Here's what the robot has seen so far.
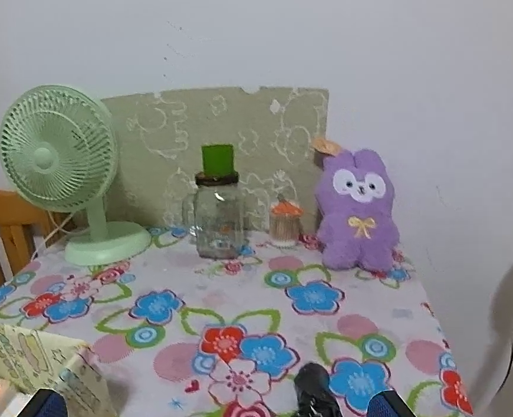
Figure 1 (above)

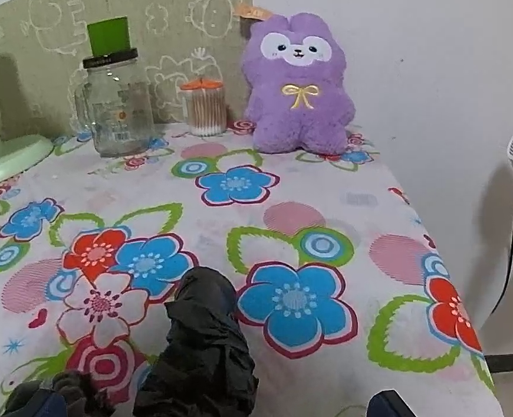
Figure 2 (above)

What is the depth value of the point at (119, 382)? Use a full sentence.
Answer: From where the picture was taken, the point at (119, 382) is about 17.2 centimeters away.
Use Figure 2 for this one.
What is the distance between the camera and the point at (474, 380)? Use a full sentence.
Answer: Seen from the camera, the point at (474, 380) lies at a depth of 17.1 centimeters.
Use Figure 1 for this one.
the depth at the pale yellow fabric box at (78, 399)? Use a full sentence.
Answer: Looking through the camera, the pale yellow fabric box at (78, 399) is about 22.4 centimeters away.
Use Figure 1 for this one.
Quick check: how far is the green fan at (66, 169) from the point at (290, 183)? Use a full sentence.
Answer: A string stretched from the green fan at (66, 169) to the point at (290, 183) would measure 40.7 centimeters.
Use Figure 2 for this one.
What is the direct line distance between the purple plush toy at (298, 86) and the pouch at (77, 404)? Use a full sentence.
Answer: Between the purple plush toy at (298, 86) and the pouch at (77, 404), the distance is 40.4 centimeters.
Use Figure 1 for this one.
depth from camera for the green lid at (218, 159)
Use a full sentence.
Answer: The z-distance from the camera to the green lid at (218, 159) is 57.3 centimeters.
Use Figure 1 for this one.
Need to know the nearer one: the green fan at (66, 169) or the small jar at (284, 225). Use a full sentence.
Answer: From the camera's viewpoint, the closer of the green fan at (66, 169) and the small jar at (284, 225) is the green fan.
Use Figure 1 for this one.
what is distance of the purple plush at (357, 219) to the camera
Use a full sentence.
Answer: The depth at the purple plush at (357, 219) is 57.1 centimeters.
